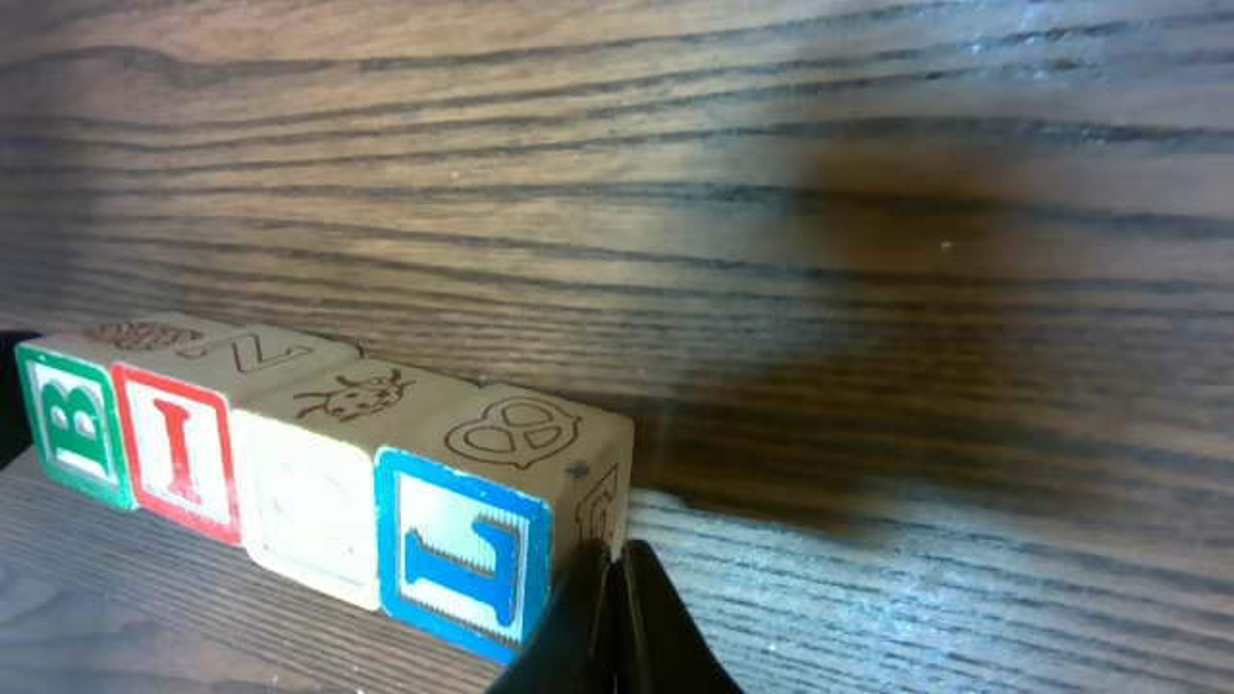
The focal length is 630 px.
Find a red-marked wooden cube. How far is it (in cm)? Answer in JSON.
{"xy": [182, 386], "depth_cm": 10.5}
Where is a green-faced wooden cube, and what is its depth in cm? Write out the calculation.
Location: (62, 359)
Edge pixels: (50, 475), (131, 320)
Span in pixels = √((131 - 50)² + (475 - 320)²) = 175 px
Real span ≈ 3.5 cm
Depth = focal length × real span / span in pixels = 630 × 3.5 / 175 = 12.6 cm
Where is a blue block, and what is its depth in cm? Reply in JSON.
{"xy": [465, 529], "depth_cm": 8.7}
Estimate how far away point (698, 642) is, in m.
0.063
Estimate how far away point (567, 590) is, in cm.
7.4
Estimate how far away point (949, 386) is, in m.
0.086
